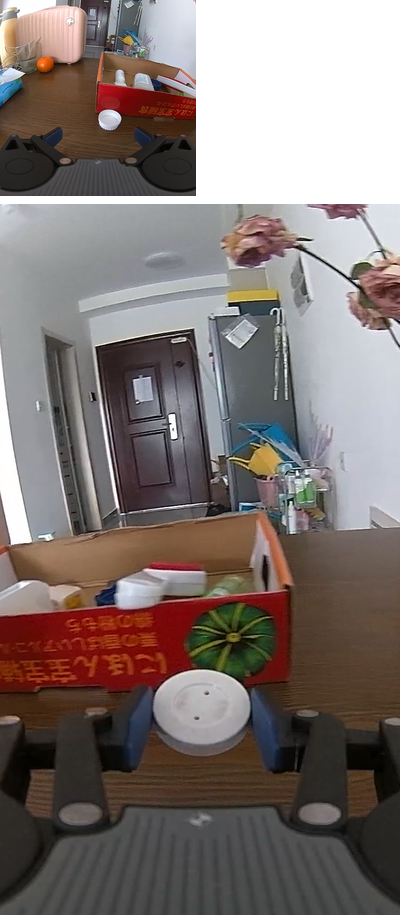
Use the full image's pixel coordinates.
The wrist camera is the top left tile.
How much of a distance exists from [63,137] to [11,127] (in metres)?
0.12

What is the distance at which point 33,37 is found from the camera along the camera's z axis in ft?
1.12

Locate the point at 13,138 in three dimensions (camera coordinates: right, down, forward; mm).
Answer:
(-71, 34, 70)

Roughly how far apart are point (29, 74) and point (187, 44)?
130.8 cm

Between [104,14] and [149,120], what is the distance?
468.3 centimetres

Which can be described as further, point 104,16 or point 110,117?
point 104,16

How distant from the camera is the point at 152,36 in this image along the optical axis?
64.45 inches

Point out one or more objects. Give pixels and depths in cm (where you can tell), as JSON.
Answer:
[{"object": "yellow thermos", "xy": [6, 33]}, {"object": "glass jug", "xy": [27, 59]}, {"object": "white ribbed cap", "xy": [109, 119], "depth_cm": 20.0}, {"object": "red cardboard box", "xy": [144, 104], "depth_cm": 20.1}, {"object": "pink suitcase", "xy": [53, 34], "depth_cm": 34.5}]

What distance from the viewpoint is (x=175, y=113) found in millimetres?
212

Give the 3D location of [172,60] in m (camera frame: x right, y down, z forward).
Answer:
(0.886, -0.454, 1.082)

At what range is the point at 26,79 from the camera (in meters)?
0.33

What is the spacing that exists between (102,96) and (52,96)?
0.441 feet

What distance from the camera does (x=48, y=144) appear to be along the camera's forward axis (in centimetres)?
7.4

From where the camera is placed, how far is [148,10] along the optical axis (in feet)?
5.37

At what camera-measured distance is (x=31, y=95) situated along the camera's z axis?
10.13 inches

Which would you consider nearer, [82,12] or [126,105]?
[126,105]

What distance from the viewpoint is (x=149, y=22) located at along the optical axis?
1688mm

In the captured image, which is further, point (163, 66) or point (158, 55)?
point (158, 55)
